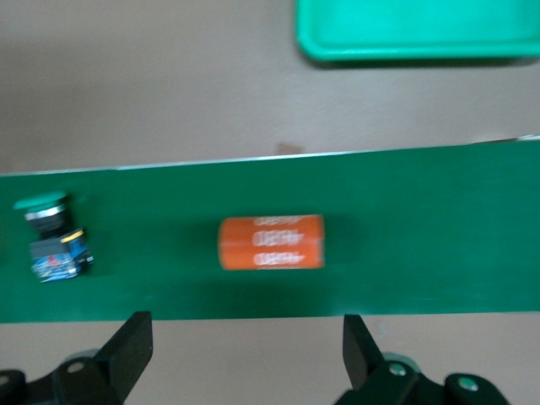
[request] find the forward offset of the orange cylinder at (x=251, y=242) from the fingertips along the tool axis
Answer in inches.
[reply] 3.7 in
